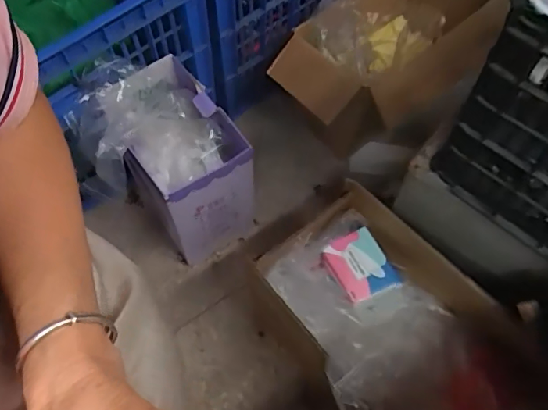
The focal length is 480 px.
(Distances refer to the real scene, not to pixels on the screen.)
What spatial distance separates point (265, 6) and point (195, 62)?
194mm

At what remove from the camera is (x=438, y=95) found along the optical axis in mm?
1198

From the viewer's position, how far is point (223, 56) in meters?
1.076

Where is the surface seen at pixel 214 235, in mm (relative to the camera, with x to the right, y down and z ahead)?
(-135, 66, 1039)

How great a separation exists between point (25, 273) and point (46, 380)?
5.8 centimetres

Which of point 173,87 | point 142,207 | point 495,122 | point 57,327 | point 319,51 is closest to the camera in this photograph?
point 57,327

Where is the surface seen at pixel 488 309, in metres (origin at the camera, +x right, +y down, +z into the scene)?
(0.292, 0.149, 0.751)

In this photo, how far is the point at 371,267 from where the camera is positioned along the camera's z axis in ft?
2.797

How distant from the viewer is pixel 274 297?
0.778 meters

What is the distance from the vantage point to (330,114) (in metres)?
1.081

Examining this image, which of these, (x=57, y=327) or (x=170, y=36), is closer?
(x=57, y=327)

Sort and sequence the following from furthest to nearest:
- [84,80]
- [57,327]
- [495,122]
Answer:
[84,80] > [495,122] > [57,327]

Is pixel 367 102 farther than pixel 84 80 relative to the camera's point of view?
Yes

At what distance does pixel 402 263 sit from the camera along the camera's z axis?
884mm

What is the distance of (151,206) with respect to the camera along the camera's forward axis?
3.755ft

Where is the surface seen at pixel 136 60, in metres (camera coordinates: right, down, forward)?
(-0.281, -0.292, 0.939)

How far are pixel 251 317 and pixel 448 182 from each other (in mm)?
539

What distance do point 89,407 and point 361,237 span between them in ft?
2.368

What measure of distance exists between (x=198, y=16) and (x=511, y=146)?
628mm

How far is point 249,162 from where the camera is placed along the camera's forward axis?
89.8 centimetres

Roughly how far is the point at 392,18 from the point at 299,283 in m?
0.729

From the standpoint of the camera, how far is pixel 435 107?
1.236 meters
